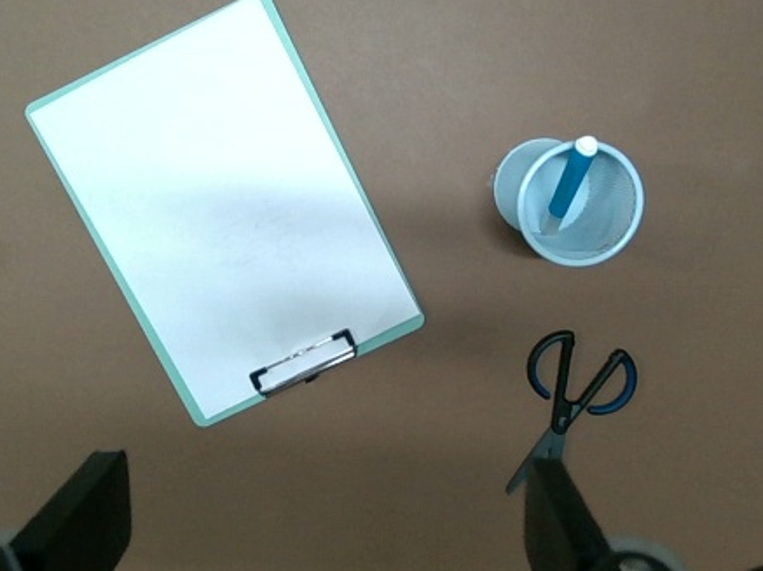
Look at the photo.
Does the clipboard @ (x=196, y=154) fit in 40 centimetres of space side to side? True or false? true
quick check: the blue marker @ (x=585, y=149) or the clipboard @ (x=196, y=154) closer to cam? Closer: the blue marker
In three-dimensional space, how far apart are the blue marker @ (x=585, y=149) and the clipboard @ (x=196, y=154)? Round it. approx 12 inches
